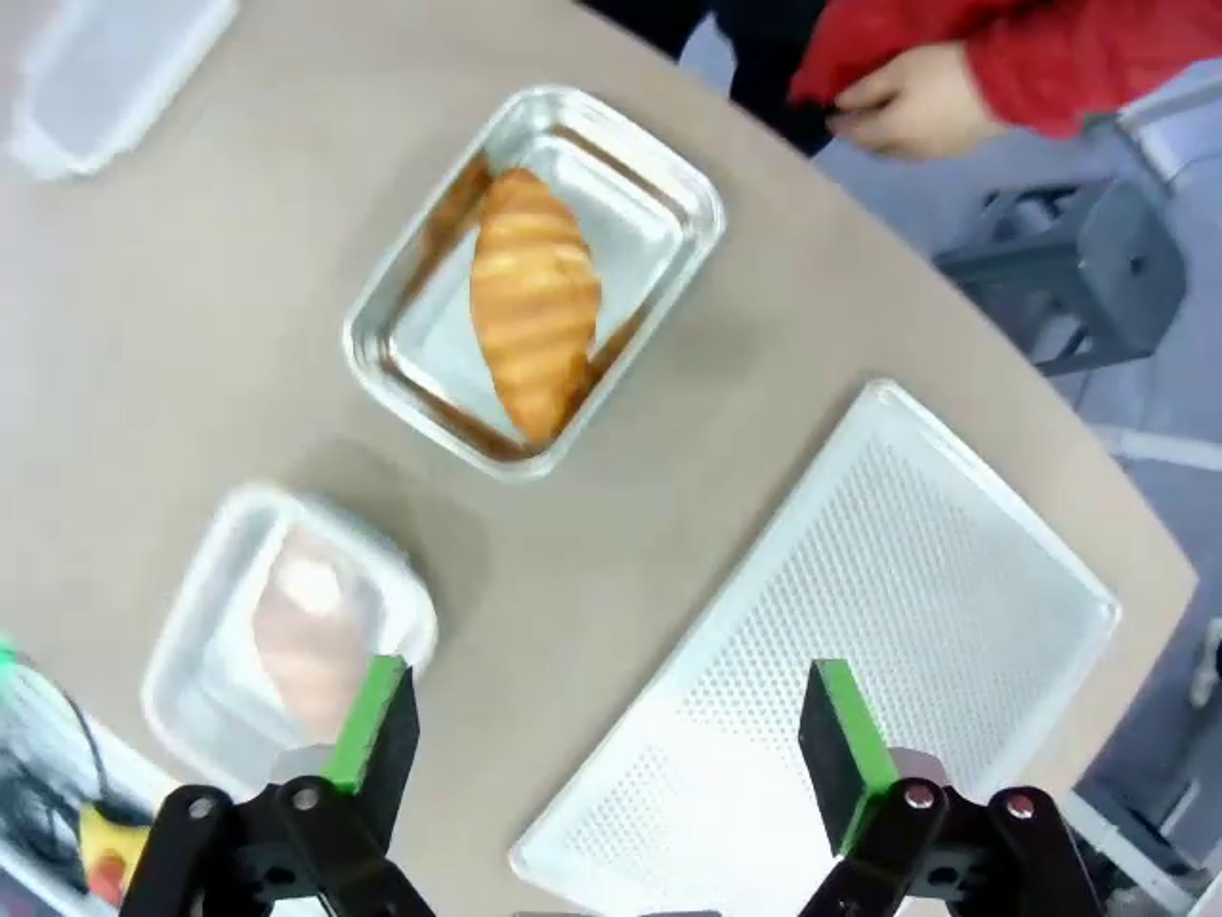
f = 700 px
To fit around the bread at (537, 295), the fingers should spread 6.4 cm.
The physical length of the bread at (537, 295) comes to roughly 14.1 cm.
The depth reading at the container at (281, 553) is 37.8 cm.
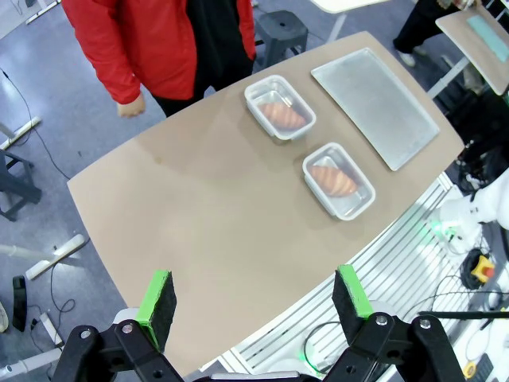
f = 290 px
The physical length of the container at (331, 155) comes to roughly 19.5 cm.
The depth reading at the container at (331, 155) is 75.6 cm.
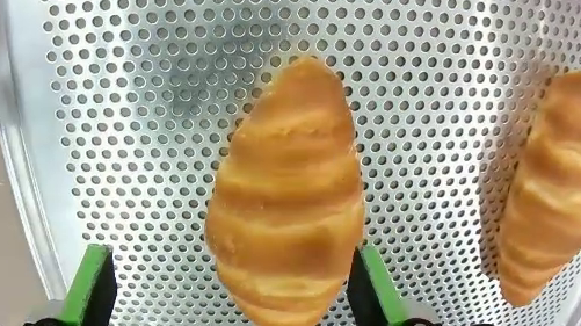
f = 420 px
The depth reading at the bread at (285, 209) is 15.9 cm.
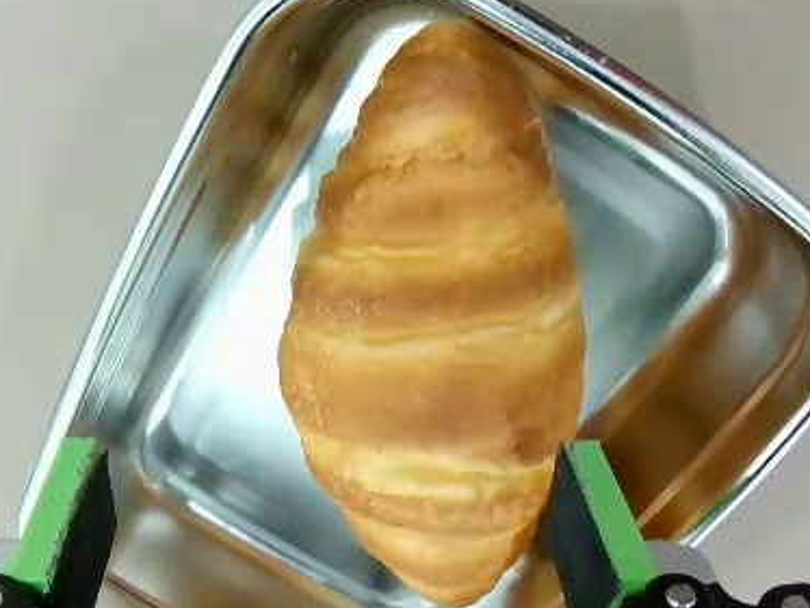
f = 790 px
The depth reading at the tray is 23.6 cm.
